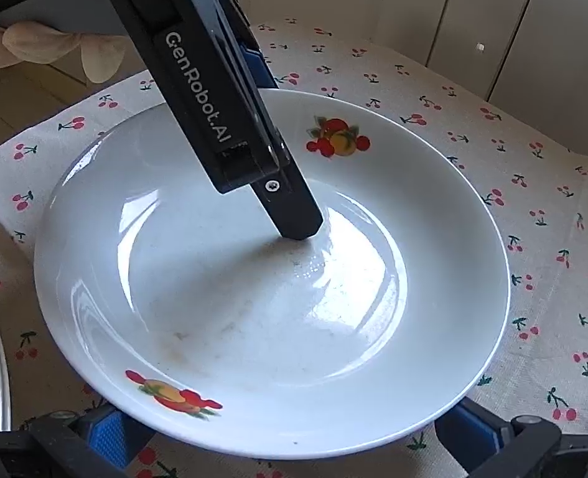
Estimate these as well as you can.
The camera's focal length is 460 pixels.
Looking from the camera, how much further away is the spot at pixel (x=341, y=247) than the spot at pixel (x=195, y=434) (inches)? Answer: 3.2
Report the point-to-point distance between the spot at pixel (x=185, y=294) and the spot at pixel (x=345, y=135). Use inches. Answer: 4.0
what is distance of the spot at pixel (x=345, y=135) to the camera
Use inches. Answer: 8.1
Along the viewing direction, how far away is the spot at pixel (x=558, y=61) (inches)? Answer: 16.7
Give me the depth of the spot at pixel (x=55, y=11). Use inches. Answer: 5.5
Give me the range from the camera to the spot at pixel (x=185, y=294). Use inches. Answer: 6.1
What's the z-distance of the spot at pixel (x=183, y=154) from the camera (inches)? Answer: 7.1
Can you estimate how far the spot at pixel (x=195, y=434) is from the spot at pixel (x=341, y=247) (inches)? Answer: 3.9
